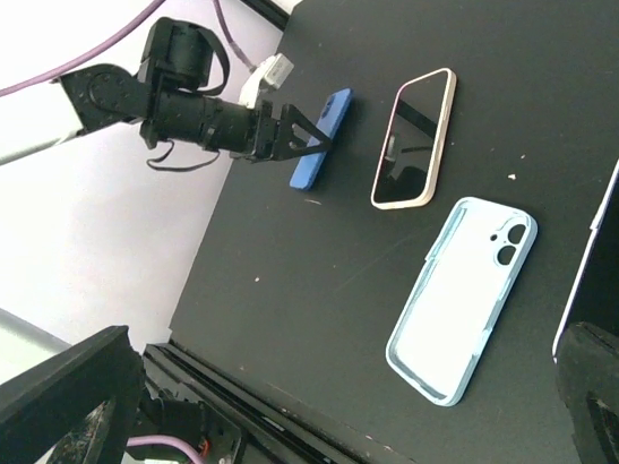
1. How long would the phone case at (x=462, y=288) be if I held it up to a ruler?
0.154 meters
